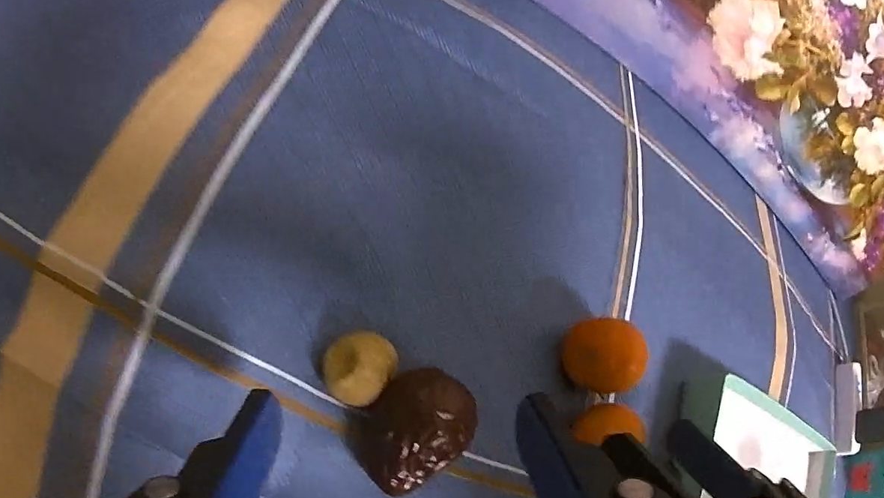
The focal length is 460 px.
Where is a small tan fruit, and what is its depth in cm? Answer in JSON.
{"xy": [360, 368], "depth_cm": 14.4}
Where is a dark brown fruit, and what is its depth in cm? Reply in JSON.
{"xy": [419, 434], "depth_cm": 13.7}
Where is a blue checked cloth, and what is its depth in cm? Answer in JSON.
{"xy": [314, 123], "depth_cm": 17.9}
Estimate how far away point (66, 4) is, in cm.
14.8
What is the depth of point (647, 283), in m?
0.230
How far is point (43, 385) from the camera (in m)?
0.116
